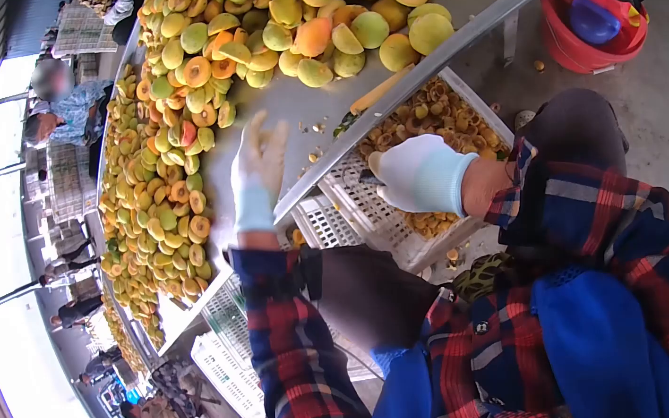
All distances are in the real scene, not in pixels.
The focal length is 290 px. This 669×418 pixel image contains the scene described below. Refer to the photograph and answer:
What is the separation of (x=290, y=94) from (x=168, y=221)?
504 mm

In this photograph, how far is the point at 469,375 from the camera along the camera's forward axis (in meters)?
0.176

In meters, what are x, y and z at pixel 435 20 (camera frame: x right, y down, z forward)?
(0.117, -0.235, 0.287)

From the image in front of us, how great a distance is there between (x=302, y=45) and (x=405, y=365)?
1.422 feet

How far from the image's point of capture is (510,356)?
17.3cm

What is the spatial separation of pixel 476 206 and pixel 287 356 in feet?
0.882

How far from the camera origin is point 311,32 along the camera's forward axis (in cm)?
35.0

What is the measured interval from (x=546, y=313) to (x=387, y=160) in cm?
22.7

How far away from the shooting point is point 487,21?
0.252 meters

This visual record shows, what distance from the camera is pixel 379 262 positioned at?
0.492 meters

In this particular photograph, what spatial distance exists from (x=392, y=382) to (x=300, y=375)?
0.338 ft

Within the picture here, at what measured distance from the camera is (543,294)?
0.193 m

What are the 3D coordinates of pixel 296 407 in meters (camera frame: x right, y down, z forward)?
(-0.045, 0.204, 0.247)

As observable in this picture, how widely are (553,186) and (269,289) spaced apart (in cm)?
32.1

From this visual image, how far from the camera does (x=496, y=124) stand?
1.381 feet

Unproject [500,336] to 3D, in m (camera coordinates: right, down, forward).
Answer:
(0.141, 0.112, 0.203)

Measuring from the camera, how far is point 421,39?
0.999ft

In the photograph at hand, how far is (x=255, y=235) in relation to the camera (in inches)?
13.13
